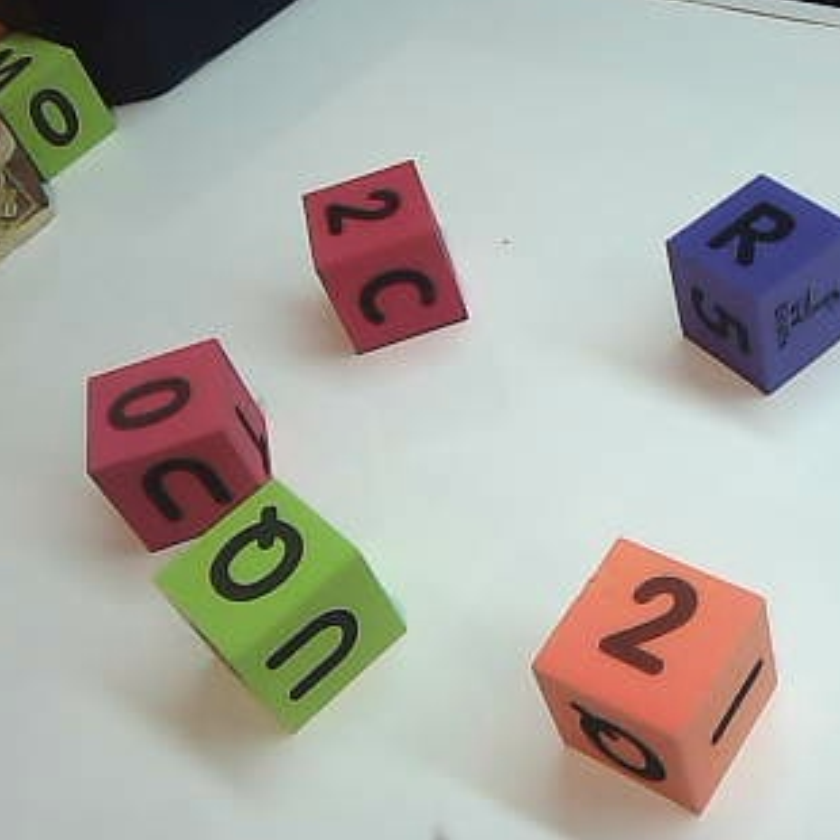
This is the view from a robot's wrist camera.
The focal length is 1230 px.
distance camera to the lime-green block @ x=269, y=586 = 15.4 inches.
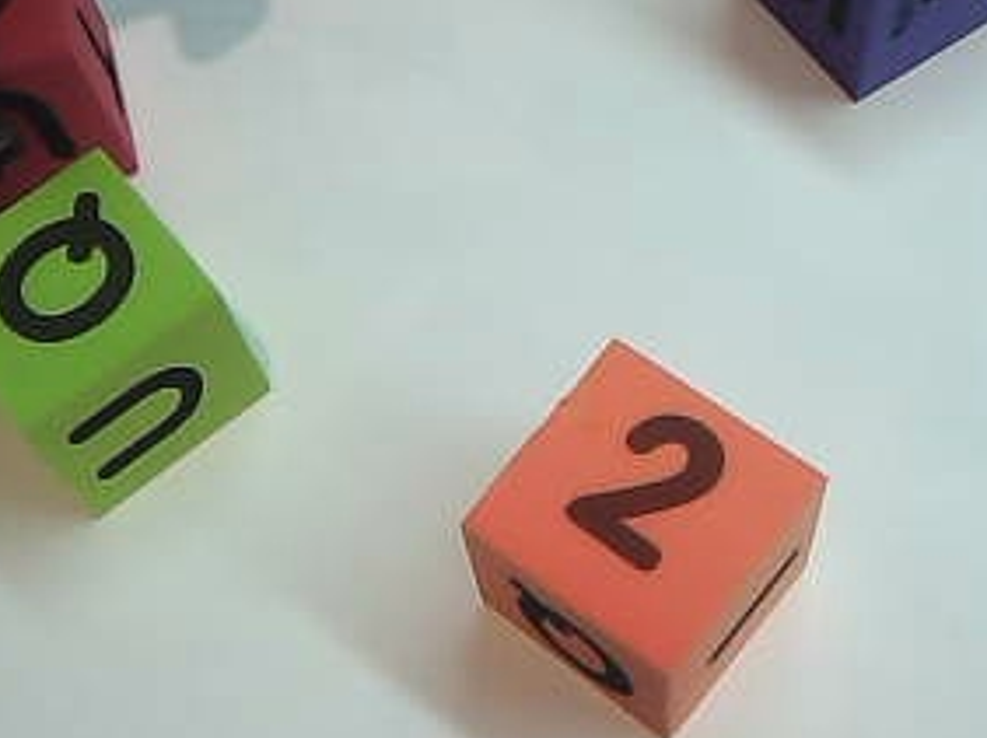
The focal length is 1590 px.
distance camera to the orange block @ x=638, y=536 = 11.8 inches.
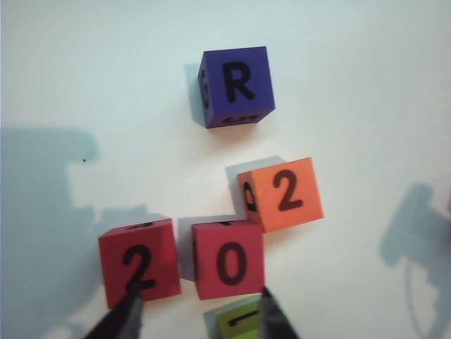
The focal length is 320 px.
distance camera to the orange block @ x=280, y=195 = 9.8 inches.
